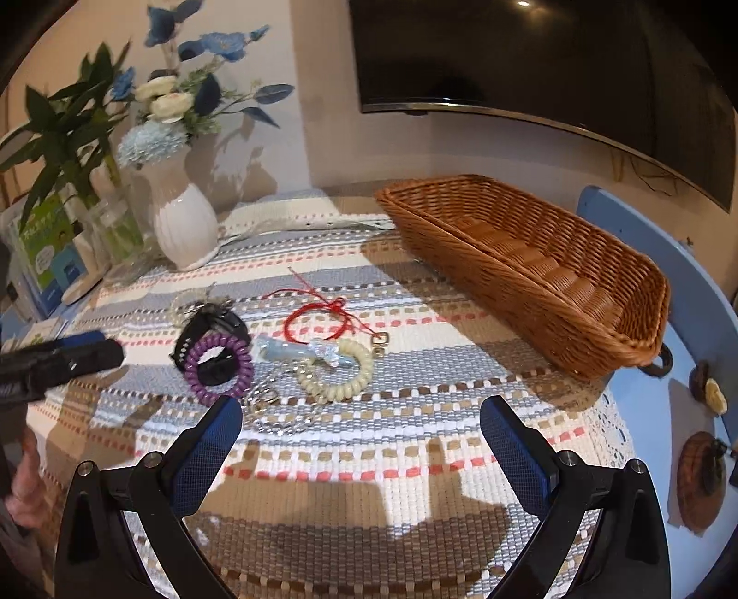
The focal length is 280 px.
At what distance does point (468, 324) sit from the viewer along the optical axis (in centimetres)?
22.5

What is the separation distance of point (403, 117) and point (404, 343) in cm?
33.2

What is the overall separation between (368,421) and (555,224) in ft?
0.950

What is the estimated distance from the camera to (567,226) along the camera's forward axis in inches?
9.70

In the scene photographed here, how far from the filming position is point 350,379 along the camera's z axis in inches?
7.78

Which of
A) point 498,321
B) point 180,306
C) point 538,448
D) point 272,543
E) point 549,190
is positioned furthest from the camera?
point 549,190

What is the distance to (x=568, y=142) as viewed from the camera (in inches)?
12.60

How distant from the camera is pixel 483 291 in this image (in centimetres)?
21.5

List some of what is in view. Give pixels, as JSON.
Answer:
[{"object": "empty basket", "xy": [531, 272]}]

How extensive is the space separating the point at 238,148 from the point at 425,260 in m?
0.348

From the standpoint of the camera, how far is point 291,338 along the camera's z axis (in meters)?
0.232

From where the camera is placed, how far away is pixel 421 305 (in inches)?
9.79

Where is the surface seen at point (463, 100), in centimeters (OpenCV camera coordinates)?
(11.0, -23.8, 23.4)

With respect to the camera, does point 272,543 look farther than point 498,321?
No

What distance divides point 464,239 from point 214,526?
0.258m

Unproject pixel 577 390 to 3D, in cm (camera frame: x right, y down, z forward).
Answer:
(15.8, 5.6, 16.1)

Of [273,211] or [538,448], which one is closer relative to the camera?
[538,448]

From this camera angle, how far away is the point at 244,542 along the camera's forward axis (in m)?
0.113
